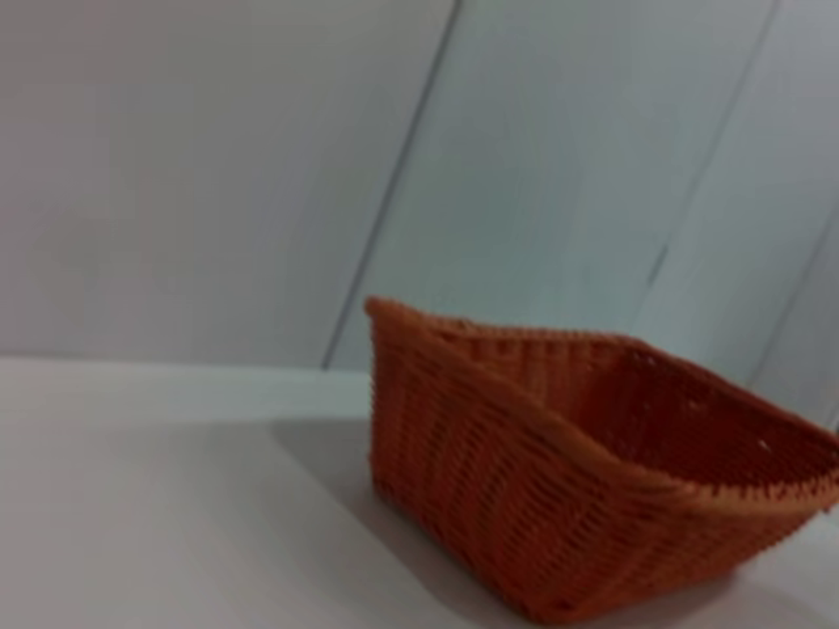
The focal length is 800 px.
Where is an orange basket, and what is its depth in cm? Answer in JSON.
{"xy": [598, 475], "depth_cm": 38.5}
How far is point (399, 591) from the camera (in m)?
0.427
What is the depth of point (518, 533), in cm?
42.9
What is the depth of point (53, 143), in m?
0.473
